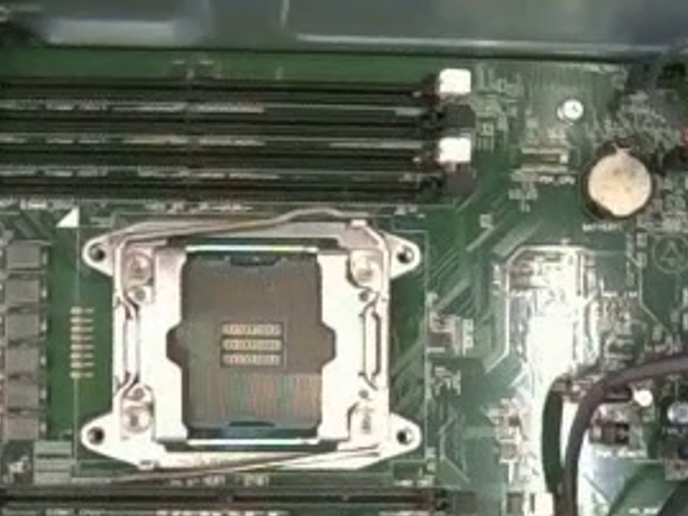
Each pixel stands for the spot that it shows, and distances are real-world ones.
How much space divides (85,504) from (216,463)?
4.2 cm

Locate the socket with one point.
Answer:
(246, 341)

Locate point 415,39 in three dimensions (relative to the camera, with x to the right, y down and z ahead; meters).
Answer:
(0.021, -0.066, 0.321)

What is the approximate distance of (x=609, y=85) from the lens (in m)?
0.333

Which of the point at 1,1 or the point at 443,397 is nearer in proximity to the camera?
the point at 1,1

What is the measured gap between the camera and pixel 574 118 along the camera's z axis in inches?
13.01

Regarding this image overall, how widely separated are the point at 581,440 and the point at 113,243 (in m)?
0.155

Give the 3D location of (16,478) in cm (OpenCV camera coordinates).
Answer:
(-10.0, 6.7, 29.7)

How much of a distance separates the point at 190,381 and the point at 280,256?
0.047 metres

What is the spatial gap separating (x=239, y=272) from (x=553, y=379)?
104mm

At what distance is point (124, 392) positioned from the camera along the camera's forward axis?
30.1 cm

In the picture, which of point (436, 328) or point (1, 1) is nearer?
point (1, 1)

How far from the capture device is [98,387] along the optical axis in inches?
11.94

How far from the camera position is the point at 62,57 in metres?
0.316

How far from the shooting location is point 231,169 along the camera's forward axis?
0.315 metres

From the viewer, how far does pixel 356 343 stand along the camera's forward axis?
309 millimetres

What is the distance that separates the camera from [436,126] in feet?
1.035
